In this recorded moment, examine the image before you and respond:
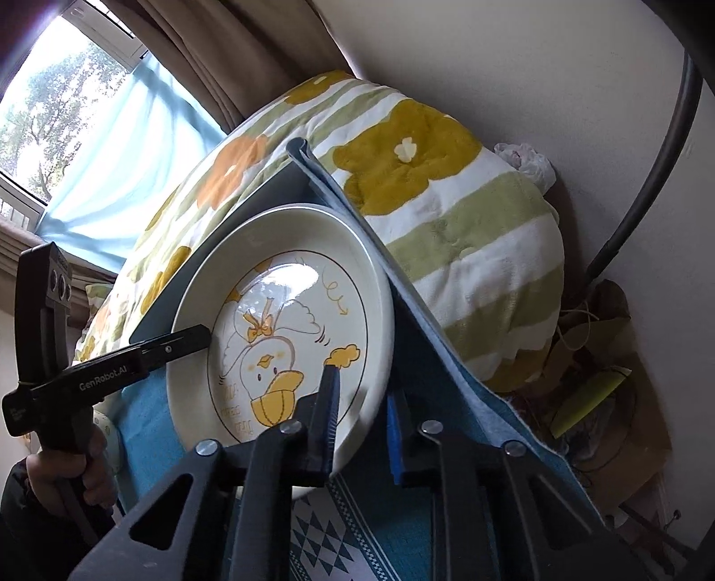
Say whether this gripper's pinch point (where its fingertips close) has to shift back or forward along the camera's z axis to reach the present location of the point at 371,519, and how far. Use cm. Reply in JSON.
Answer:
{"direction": "back", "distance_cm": 2.0}

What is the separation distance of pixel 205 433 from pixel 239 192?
24.53 inches

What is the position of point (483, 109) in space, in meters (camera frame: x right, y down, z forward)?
(0.279, -0.435, 0.449)

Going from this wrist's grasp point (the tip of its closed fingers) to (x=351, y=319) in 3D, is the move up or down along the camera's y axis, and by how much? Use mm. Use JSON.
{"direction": "up", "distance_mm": 29}

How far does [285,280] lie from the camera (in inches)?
6.85

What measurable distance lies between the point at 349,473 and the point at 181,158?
1428mm

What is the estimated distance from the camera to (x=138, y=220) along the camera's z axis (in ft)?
3.462

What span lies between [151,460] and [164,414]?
0.232 ft

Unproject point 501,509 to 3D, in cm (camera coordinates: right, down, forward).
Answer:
(3.8, 5.5, 5.0)

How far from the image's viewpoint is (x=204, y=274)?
0.183 metres

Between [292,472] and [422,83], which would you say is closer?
[292,472]

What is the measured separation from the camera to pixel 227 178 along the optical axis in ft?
2.171

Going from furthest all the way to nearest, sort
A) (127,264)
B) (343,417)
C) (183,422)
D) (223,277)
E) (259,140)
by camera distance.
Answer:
(127,264) → (259,140) → (223,277) → (183,422) → (343,417)

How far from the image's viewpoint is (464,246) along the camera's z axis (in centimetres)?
33.2

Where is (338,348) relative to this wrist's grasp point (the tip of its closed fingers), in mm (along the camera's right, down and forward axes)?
(-12, -14, 12)

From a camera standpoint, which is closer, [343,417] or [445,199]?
[343,417]

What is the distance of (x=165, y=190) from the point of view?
40.75 inches

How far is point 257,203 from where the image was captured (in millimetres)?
182

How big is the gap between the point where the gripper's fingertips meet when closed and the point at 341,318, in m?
0.035

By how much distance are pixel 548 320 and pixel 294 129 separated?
28.31 inches

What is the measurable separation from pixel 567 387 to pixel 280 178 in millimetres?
667

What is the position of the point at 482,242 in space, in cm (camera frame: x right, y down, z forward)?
(15.8, -8.0, 32.0)

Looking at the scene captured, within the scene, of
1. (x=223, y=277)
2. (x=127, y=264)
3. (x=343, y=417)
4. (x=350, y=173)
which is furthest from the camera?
(x=127, y=264)

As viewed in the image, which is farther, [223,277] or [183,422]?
[223,277]

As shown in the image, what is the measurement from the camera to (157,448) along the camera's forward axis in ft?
0.660

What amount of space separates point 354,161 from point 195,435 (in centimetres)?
48.3

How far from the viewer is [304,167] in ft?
0.455
